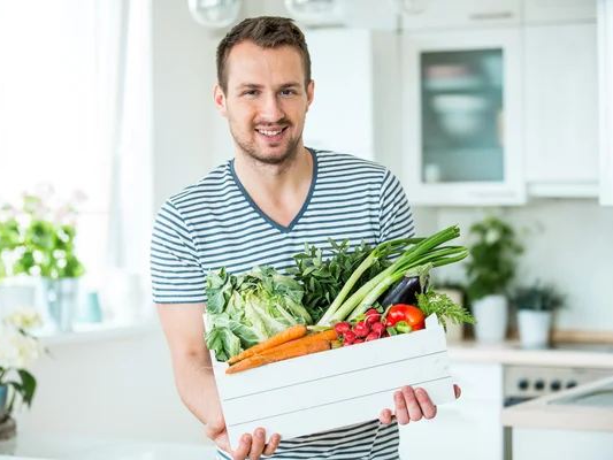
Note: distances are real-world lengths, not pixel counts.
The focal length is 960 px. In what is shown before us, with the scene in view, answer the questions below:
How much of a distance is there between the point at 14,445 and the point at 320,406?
1.38 meters

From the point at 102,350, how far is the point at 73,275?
15.9 inches

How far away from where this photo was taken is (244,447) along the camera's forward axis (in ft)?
5.08

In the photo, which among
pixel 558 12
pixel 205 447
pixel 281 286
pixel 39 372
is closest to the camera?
pixel 281 286

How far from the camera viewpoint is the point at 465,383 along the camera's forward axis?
4031 mm

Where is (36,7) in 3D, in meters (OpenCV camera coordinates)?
(-1.07, -0.88, 3.83)

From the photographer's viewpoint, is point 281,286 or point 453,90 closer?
point 281,286

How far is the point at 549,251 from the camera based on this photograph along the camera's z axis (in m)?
4.63

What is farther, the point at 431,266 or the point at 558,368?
the point at 558,368

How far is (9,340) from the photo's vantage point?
107 inches

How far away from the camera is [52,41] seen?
3917 mm

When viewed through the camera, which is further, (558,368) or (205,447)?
(558,368)

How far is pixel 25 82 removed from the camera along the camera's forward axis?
3.80 meters

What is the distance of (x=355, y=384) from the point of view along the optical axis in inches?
61.5

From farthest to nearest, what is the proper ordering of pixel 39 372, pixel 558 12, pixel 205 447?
pixel 558 12
pixel 39 372
pixel 205 447

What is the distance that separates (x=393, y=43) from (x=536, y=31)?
0.64 m

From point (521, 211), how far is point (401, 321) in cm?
322

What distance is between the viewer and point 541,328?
4.31 metres

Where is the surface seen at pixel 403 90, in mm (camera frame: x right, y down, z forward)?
(446, -645, 4442)

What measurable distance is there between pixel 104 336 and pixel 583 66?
2.34 m

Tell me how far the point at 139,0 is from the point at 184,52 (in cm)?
34

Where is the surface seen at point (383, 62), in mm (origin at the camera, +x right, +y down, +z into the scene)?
(353, -767, 4416)

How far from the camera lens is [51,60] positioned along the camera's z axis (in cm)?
392
